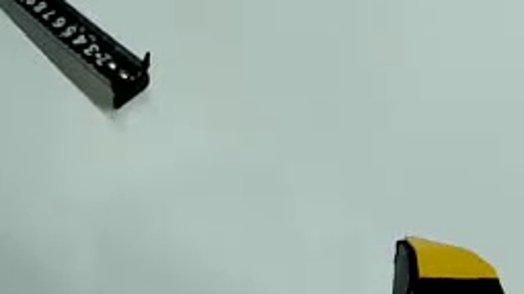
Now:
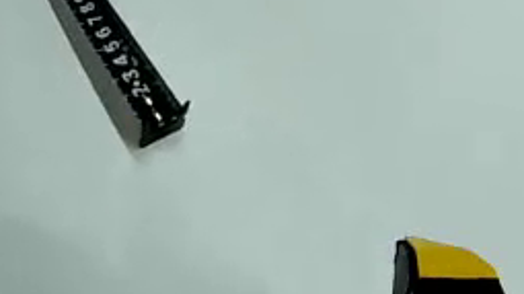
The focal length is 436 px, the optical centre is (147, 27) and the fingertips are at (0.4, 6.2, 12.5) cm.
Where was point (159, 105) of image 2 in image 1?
[123, 67]
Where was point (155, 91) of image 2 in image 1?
[116, 56]
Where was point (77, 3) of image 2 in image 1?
[30, 5]
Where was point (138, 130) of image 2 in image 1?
[109, 93]
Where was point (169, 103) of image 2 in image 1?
[132, 62]
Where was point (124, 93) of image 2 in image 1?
[89, 65]
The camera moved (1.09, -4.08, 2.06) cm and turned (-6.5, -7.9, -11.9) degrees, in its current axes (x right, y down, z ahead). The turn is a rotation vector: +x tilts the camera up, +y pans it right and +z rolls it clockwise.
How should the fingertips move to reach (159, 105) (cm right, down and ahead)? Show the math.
In image 1: (123, 67)
Lens distortion: small
With the camera's turn undone = (123, 67) rotated by (6.5, 7.9, 11.9) degrees = (180, 18)
Shift in y = 18 − 105 = -87 px
Pixels from centre = 18 − 27 = -9 px
Depth = (focal length × move down − pixels from centre × move ahead) / shift = (436 × (-4.08) − (-9) × 2.06) / (-87) = (-1778.88 − (-18.54)) / (-87) = -1760.34 / (-87) = 20.2 cm
Right of the camera = (x − centre x) × depth / focal length = (159 − 147) × 20.2 / 436 = 0.6 cm
Down from the camera = (y − centre y) × depth / focal length = (105 − 27) × 20.2 / 436 = 3.6 cm
Offset = (right, down, depth) − fingertips = (0.6, 3.6, 20.2) − (0.4, 6.2, 12.5) = (0.2, -2.6, 7.7) cm
If I closed now, would that point be between the fingertips? no
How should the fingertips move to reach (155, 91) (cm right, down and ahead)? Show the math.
In image 1: (116, 56)
Lens distortion: small
With the camera's turn undone = (116, 56) rotated by (6.5, 7.9, 11.9) degrees = (176, 6)
Shift in y = 6 − 91 = -85 px
Pixels from centre = 6 − 27 = -21 px
Depth = (focal length × move down − pixels from centre × move ahead) / shift = (436 × (-4.08) − (-21) × 2.06) / (-85) = (-1778.88 − (-43.26)) / (-85) = -1735.62 / (-85) = 20.4 cm
Right of the camera = (x − centre x) × depth / focal length = (155 − 147) × 20.4 / 436 = 0.4 cm
Down from the camera = (y − centre y) × depth / focal length = (91 − 27) × 20.4 / 436 = 3.0 cm
Offset = (right, down, depth) − fingertips = (0.4, 3.0, 20.4) − (0.4, 6.2, 12.5) = (0.0, -3.2, 7.9) cm
If I closed now, would that point be between the fingertips? no
